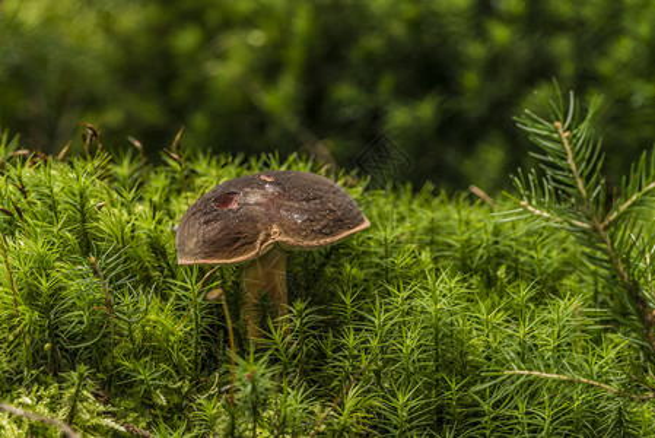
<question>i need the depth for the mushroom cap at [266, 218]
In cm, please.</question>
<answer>I'd estimate 31.0 centimetres.</answer>
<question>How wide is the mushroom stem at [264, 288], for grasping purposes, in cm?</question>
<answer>1.6 centimetres or so.</answer>
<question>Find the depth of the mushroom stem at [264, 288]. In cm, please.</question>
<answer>The camera is 33.1 centimetres from the mushroom stem at [264, 288].</answer>
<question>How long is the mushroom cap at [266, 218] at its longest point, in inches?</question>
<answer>Maybe 2.3 inches.</answer>
